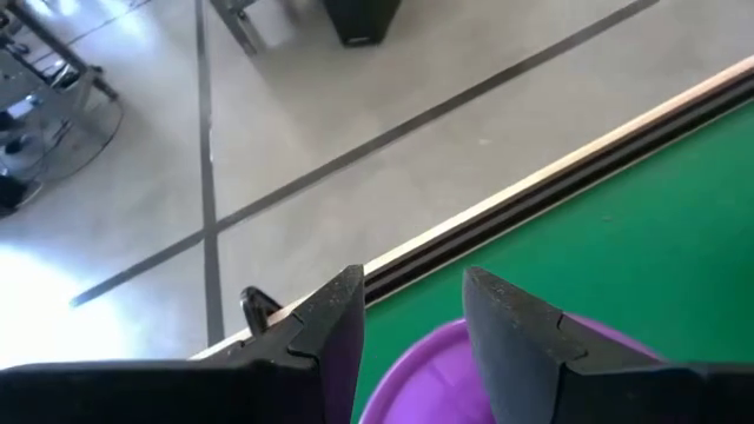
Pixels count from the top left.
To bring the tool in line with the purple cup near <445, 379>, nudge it right.
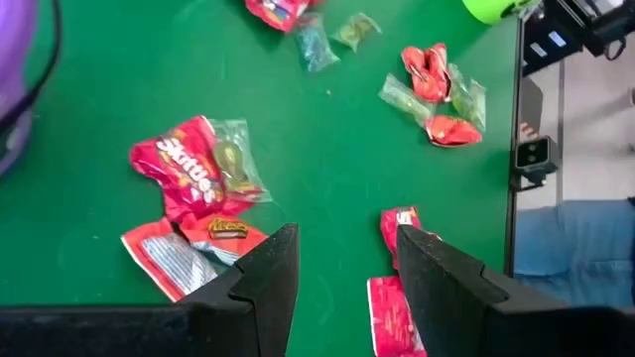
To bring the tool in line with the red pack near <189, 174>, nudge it left.
